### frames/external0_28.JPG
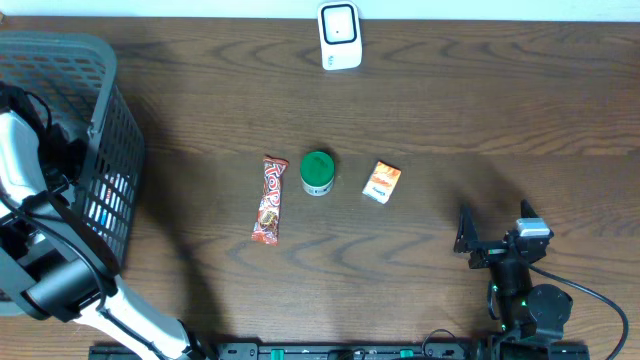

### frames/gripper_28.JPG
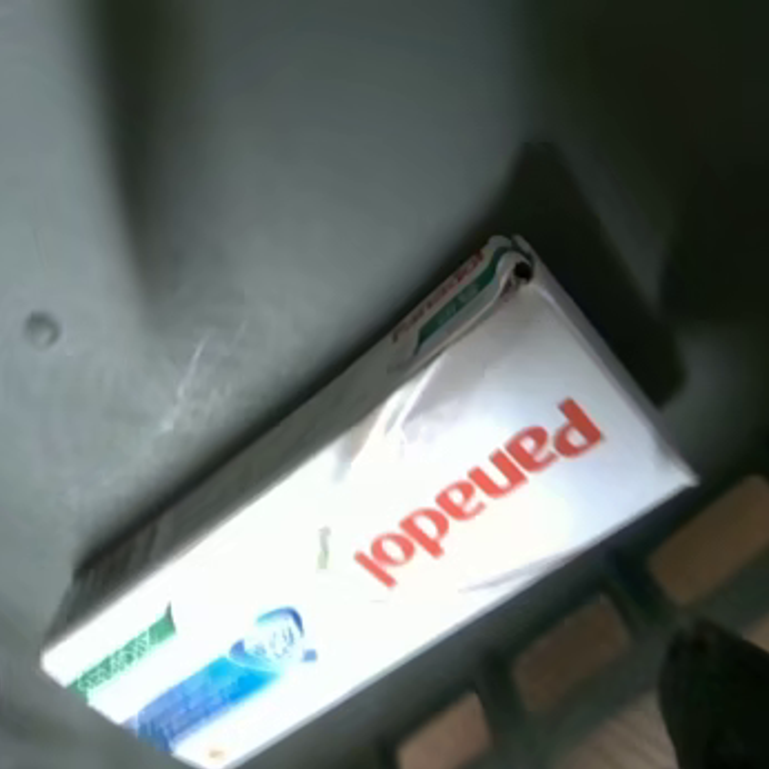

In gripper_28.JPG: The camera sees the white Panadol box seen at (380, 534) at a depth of 130 mm.
